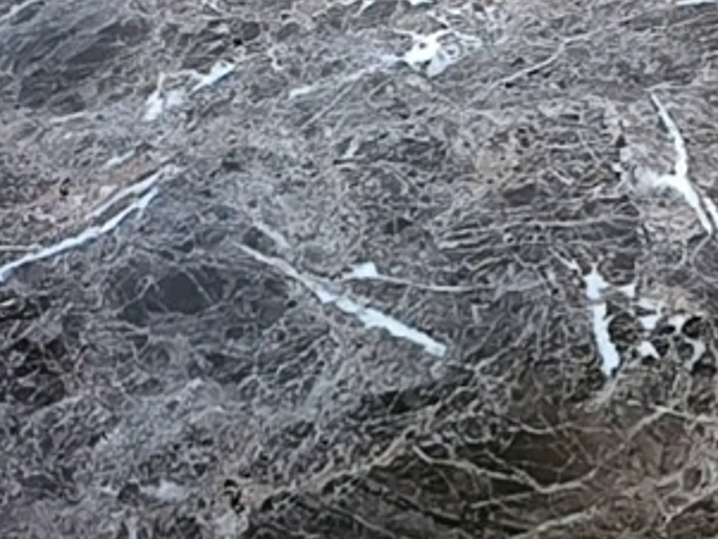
Looking at this photo, what's the depth of the surface at [695, 471]? (Unit: centimetres)

Approx. 23.2 cm

What is the Euclidean distance between the surface at [103, 239] and the surface at [199, 227]? (Unit: centimetres)

Approx. 3.9 cm

How far back from the lens is the surface at [48, 268]? (Unit: centimetres)

Approx. 30.2 cm

